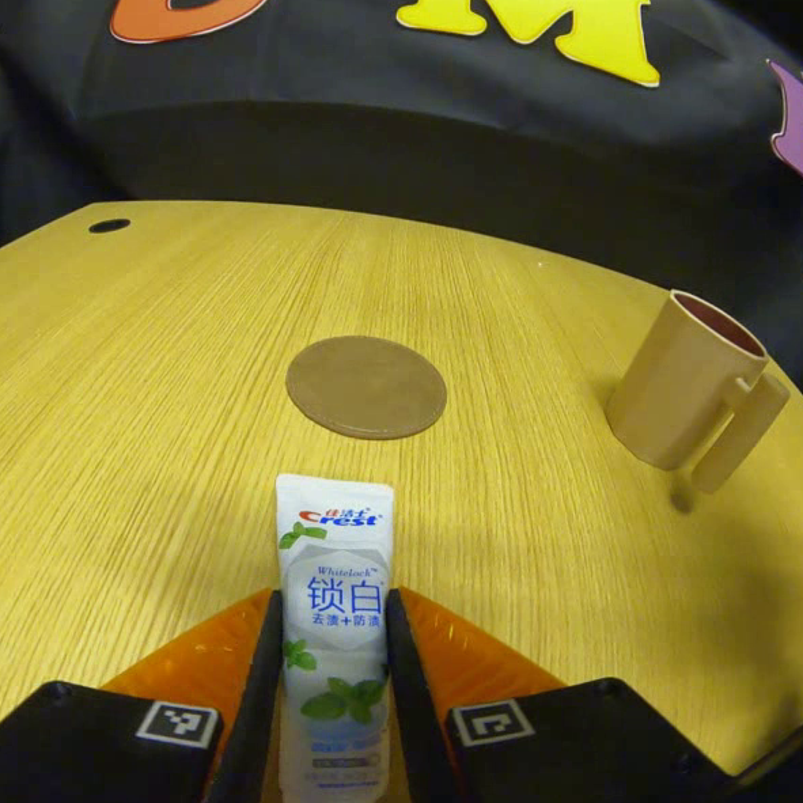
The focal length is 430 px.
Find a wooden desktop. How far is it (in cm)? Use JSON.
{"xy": [18, 442], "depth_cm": 21.0}
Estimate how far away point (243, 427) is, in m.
0.24
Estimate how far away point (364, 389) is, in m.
0.28
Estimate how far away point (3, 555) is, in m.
0.16
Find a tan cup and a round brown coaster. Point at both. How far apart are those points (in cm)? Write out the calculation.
Tan cup: at (689, 381), depth ≈ 21.4 cm
Round brown coaster: at (366, 387), depth ≈ 27.6 cm
Difference across the image ≈ 21.1 cm
Depth difference = 27.6 − 21.4 = 6.2 cm
Distance = √(difference across the image² + depth difference²) = √(21.1² + 6.2²) = 22.0 cm
